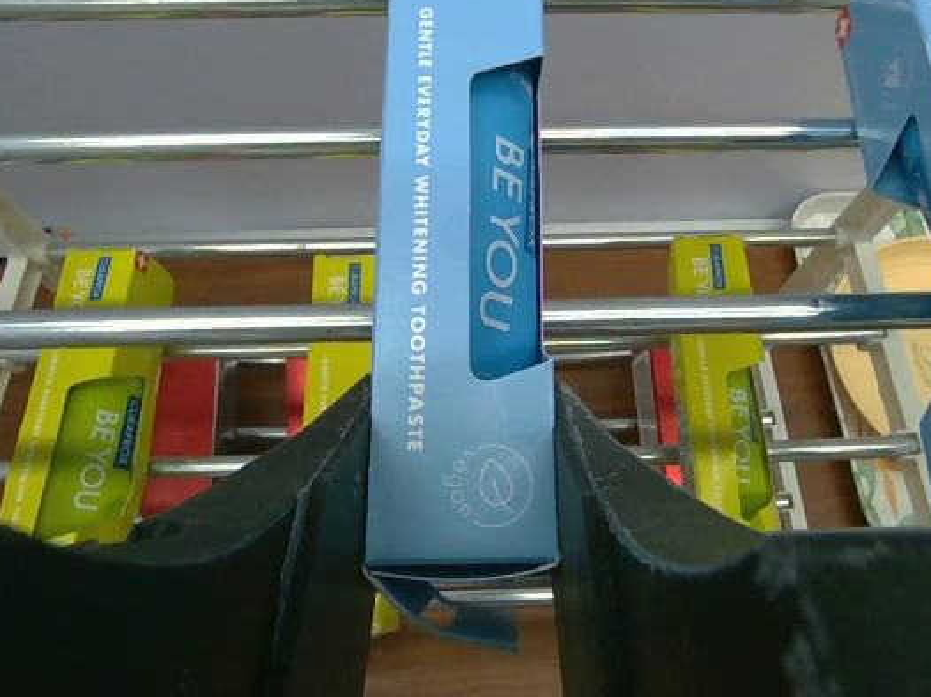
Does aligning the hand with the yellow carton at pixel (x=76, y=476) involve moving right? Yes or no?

no

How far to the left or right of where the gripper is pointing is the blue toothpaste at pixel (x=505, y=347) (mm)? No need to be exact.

right: 8

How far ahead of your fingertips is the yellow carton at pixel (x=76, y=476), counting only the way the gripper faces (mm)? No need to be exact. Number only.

44

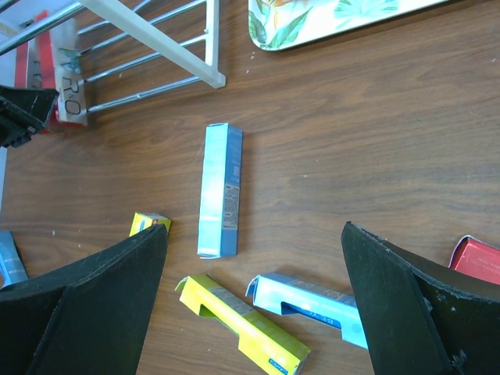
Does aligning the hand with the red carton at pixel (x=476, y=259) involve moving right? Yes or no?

yes

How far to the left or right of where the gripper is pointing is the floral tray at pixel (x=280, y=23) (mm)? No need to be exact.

right: 31

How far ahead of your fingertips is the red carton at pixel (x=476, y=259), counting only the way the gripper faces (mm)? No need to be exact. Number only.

26

